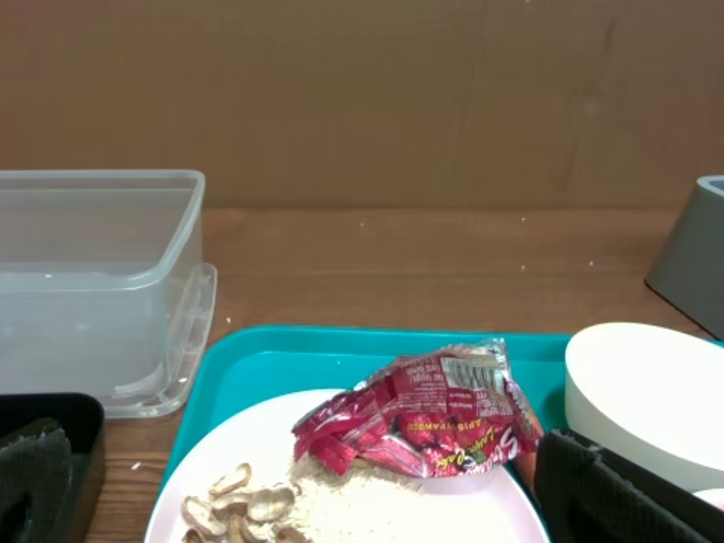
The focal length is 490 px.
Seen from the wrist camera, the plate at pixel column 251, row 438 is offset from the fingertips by 3.1cm to the left.
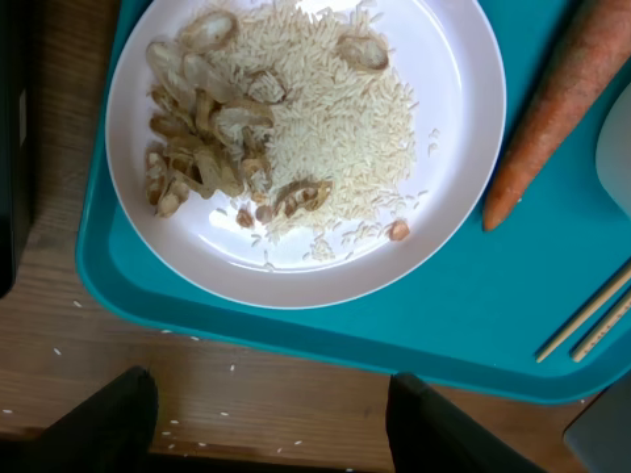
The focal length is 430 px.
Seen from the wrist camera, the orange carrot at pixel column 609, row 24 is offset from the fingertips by 14.1cm to the right.
